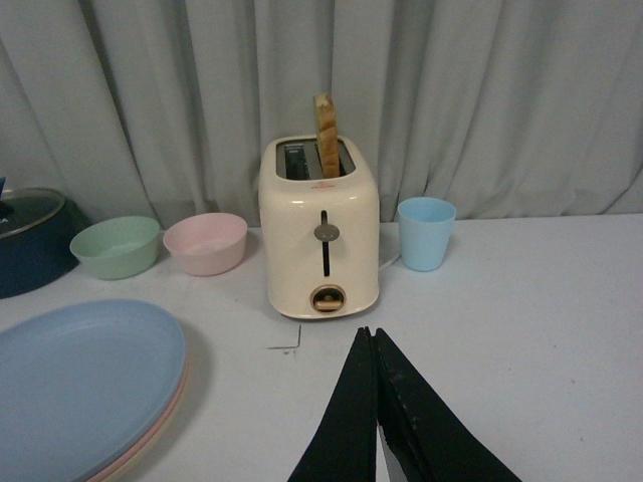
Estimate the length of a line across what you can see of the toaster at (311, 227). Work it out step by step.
True size ~ 12.3 cm
Edge pixels: (263, 230), (378, 223)
Size in the image = sqrt((378 - 263)**2 + (230 - 223)**2) = 115 px
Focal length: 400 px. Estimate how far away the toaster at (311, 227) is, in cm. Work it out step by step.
Distance from the camera = focal length * true size / size in the image = 400 * 12.3 / 115 = 42.8 cm
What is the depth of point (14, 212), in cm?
53.4
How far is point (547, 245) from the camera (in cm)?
59.7
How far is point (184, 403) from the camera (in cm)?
37.6
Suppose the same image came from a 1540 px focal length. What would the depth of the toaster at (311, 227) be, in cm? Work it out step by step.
Distance from the camera = focal length * true size / size in the image = 1540 * 12.3 / 115 = 164.7 cm
